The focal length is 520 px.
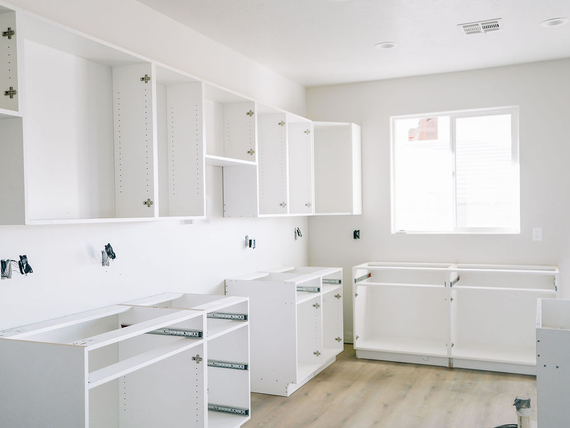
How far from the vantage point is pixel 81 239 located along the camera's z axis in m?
2.67

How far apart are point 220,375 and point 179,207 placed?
1.09m

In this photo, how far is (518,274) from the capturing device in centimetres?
460

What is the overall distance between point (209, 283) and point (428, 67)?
2.82m

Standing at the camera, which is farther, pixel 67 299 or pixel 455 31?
pixel 455 31

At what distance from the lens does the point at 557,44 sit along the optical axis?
4.10 metres

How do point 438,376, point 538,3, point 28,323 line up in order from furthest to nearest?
point 438,376 → point 538,3 → point 28,323

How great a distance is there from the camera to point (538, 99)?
15.2 feet

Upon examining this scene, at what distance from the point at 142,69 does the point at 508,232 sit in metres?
3.60

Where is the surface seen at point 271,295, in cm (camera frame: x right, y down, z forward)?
(-10, 61, 387)

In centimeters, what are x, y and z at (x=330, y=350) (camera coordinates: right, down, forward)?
(41, 123, 467)

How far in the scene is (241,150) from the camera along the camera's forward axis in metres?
3.88

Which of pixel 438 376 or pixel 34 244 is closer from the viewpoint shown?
pixel 34 244

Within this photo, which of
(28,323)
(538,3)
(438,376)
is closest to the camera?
(28,323)

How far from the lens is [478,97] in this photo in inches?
191

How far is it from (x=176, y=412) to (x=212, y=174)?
174 cm

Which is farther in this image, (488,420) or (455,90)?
(455,90)

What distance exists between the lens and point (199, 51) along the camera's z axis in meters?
3.71

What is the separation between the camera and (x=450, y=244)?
16.3 feet

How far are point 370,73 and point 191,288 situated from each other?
2745mm

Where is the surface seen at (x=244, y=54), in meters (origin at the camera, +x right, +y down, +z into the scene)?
(-0.33, -1.31, 4.24)

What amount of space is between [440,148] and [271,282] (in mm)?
2362

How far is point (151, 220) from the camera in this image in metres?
2.82
